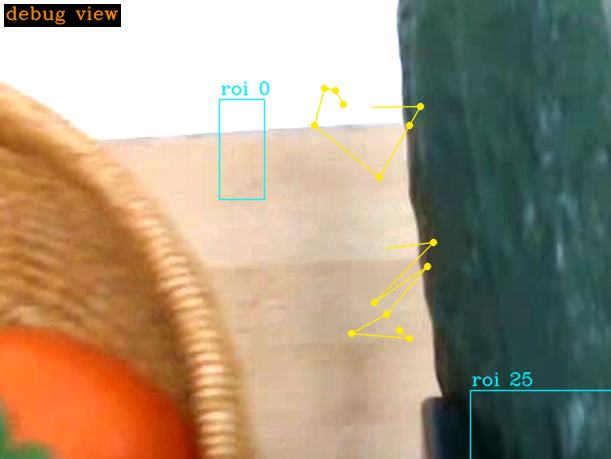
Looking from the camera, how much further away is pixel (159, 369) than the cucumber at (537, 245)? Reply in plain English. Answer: Roughly 15.2 centimeters.
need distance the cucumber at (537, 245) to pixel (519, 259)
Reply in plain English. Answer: Best guess: 0.3 centimeters.
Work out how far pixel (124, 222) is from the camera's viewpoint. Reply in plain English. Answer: About 30.9 centimeters.
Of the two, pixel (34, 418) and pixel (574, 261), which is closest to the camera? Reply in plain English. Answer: That's pixel (574, 261).
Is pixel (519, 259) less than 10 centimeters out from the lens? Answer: no
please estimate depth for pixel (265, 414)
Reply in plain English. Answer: Close to 33.8 centimeters.
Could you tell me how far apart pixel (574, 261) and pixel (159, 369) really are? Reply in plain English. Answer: Looks like 17.4 centimeters.
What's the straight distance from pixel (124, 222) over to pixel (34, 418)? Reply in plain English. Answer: ~5.3 centimeters
